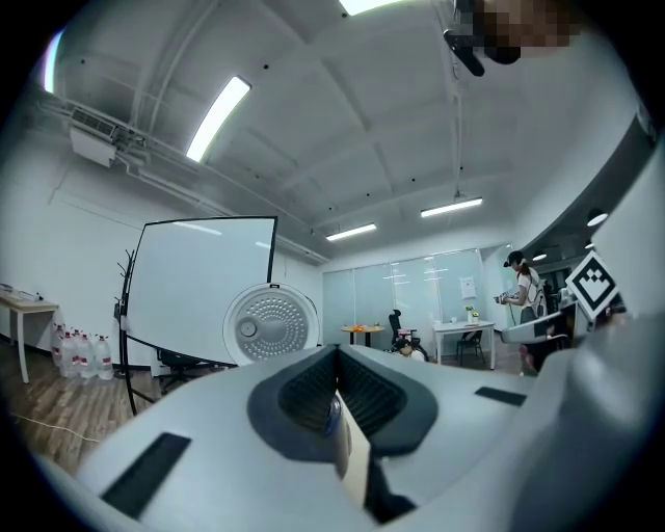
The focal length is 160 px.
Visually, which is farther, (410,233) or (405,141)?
(410,233)

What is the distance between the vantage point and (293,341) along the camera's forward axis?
418mm

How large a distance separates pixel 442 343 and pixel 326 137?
15.073ft

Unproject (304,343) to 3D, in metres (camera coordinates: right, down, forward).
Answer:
(-0.083, 0.219, 0.427)

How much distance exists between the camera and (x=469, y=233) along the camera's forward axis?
3.09 metres

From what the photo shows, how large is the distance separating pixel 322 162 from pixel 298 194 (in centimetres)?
122.0

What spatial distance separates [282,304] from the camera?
44.0cm

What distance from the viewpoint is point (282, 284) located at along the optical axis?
1.460 feet

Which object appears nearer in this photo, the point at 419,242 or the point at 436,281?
the point at 436,281

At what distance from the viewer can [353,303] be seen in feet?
14.08

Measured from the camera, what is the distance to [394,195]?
3195mm

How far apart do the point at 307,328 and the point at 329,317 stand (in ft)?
14.25

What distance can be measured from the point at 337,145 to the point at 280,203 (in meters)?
2.02

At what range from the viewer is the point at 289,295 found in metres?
0.45

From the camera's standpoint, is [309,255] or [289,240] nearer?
[289,240]

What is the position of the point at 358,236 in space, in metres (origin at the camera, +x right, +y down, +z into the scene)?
(0.795, -0.999, 4.739)

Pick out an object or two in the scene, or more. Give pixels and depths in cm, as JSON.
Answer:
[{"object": "lid", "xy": [271, 324], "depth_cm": 41.2}]

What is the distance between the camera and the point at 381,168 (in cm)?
263.5
